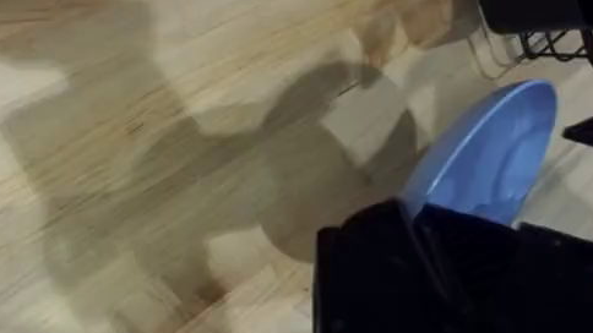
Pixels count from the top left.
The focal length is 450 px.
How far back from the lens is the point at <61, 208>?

around 11.6 inches

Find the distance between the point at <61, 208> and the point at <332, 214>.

around 8.3 inches

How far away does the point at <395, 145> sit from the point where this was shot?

around 16.6 inches

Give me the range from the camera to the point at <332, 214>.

around 15.5 inches

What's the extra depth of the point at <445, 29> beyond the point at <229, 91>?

around 3.8 inches

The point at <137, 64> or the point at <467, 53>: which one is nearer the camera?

the point at <137, 64>

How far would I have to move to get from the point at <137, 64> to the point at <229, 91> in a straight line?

around 2.6 inches

